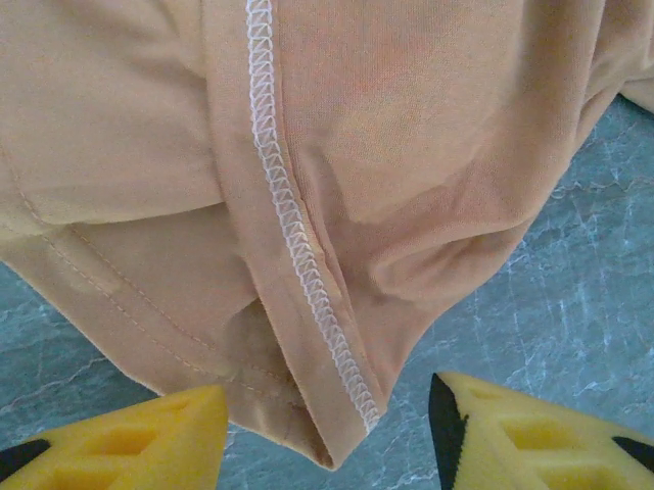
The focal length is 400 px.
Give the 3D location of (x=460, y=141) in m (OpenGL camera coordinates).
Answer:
(0.040, 0.031, -0.117)

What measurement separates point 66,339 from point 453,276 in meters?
0.112

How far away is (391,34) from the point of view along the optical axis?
0.336ft

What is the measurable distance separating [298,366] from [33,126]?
0.091 metres

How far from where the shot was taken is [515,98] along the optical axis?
0.116 metres

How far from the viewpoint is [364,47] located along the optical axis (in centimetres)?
10.3

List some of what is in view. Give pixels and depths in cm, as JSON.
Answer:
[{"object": "t-shirt", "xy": [337, 408], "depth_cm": 11.7}]

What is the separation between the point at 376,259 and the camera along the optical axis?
0.120 m

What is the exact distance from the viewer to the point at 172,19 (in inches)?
3.90

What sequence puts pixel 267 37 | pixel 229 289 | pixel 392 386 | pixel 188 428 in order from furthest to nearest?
pixel 392 386
pixel 229 289
pixel 267 37
pixel 188 428

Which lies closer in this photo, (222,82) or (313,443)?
(222,82)

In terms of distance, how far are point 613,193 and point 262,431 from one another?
17.9 centimetres

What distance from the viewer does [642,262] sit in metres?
0.189

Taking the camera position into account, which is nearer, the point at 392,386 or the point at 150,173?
the point at 150,173

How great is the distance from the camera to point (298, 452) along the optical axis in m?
0.128

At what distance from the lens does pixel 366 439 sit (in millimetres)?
138

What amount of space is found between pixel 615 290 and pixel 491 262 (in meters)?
0.097

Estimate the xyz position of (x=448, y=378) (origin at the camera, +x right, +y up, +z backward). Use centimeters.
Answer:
(2.7, -2.9, -8.6)
